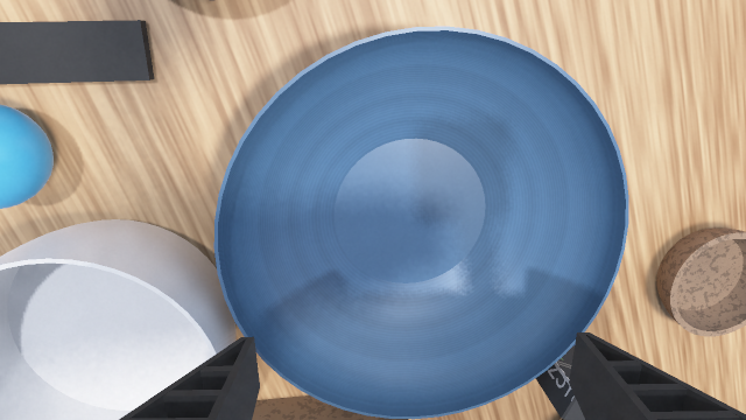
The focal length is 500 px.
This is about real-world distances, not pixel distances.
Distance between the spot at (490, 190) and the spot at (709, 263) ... 5.0 in
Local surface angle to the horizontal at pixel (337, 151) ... 24 deg
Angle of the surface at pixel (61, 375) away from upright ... 90 deg
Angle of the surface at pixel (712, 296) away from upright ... 89 deg
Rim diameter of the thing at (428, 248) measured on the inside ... 6.2 in
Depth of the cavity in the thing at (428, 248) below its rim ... 1.6 in
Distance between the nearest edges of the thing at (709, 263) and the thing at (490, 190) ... 2.1 in
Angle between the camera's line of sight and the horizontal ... 71 deg
